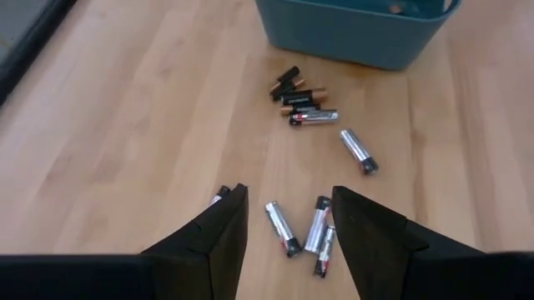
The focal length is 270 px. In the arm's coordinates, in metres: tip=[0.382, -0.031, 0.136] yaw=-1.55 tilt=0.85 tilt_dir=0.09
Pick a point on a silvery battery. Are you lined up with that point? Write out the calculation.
Silvery battery: at (323, 259)
Going straight down, the gripper lands at: (294, 250)
Gap right in the picture ~ 0.023 m
Gap up in the picture ~ -0.006 m
Picture right, in the arm's axes = (cos(yaw), sin(yaw)) = (cos(-1.55), sin(-1.55)) = (0.021, -1.000)
Picture up, in the arm's axes = (-sin(yaw), cos(yaw)) = (1.000, 0.021)
Move = gap right * picture right + gap up * picture up = 0.023 * (0.021, -1.000) + (-0.006) * (1.000, 0.021) = (-0.006, -0.023) m
Goal = tip + move = (0.382, -0.031) + (-0.006, -0.023) = (0.376, -0.054) m
Distance to move = sqrt((-0.006)**2 + (-0.023)**2) = 0.024 m
Lined up (within 0.02 m)? 0.024 >= 0.02, so no
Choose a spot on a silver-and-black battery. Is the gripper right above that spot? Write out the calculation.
Silver-and-black battery: at (282, 230)
Going straight down, the gripper lands at: (294, 250)
Gap right in the picture ~ -0.010 m
Gap up in the picture ~ 0.017 m
Picture right, in the arm's axes = (cos(yaw), sin(yaw)) = (cos(-1.55), sin(-1.55)) = (0.021, -1.000)
Picture up, in the arm's axes = (-sin(yaw), cos(yaw)) = (1.000, 0.021)
Move = gap right * picture right + gap up * picture up = -0.010 * (0.021, -1.000) + 0.017 * (1.000, 0.021) = (0.017, 0.010) m
Goal = tip + move = (0.382, -0.031) + (0.017, 0.010) = (0.399, -0.021) m
Distance to move = sqrt(0.017**2 + 0.010**2) = 0.01972 m
Lined up (within 0.02 m)? 0.01972 < 0.02, so yes
